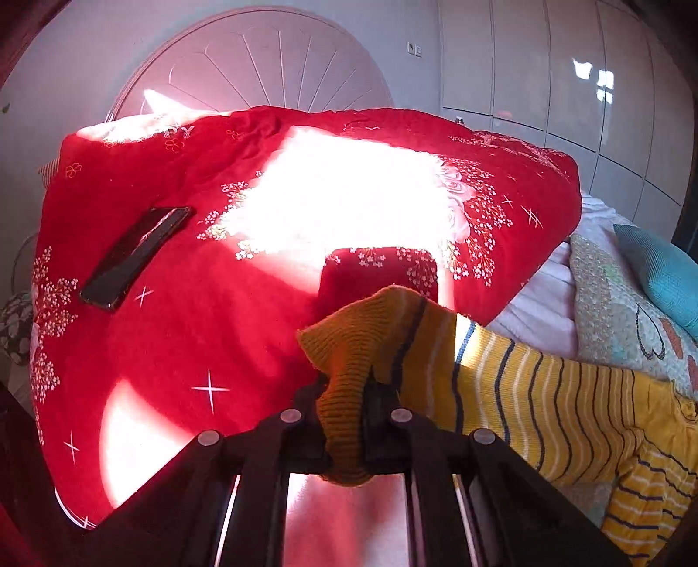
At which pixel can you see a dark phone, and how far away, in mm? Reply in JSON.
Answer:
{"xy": [135, 258], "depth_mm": 196}

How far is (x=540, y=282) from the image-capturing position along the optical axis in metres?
0.384

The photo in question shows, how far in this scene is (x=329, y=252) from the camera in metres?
0.206

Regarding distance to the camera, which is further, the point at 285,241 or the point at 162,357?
the point at 285,241

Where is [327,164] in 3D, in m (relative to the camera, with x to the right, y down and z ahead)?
(-0.025, -0.176, 0.339)

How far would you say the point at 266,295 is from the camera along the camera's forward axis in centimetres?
17.2

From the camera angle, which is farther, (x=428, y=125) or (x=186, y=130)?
(x=428, y=125)

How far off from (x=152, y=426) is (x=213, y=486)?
0.112 metres

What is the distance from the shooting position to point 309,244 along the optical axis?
21.1cm

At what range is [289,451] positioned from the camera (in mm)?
68

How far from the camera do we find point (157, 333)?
5.73 inches

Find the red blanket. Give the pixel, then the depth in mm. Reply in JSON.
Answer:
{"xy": [174, 340], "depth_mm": 144}

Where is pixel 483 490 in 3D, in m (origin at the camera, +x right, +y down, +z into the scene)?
(0.034, 0.049, 0.046)

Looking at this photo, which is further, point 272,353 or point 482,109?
point 482,109

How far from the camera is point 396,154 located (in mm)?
338

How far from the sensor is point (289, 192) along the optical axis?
28.5cm

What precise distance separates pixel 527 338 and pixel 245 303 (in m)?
0.329

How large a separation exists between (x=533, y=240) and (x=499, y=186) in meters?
0.080

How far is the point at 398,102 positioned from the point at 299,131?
4.161 ft
